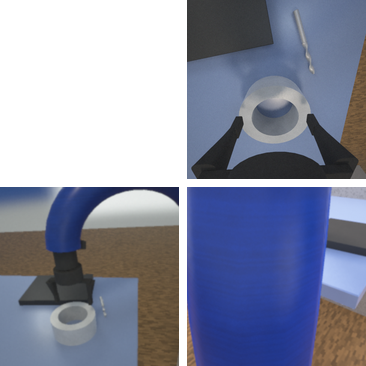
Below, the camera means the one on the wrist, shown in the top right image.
With the gripper as reference, the drill bit sits to the right.
The sideways and vertical offset from the gripper's axis to the roll of tape is 0.6 cm to the right and 5.7 cm down.
The up/down move of the end effector in its own frame that lines it up with the drill bit is 9.9 cm up.
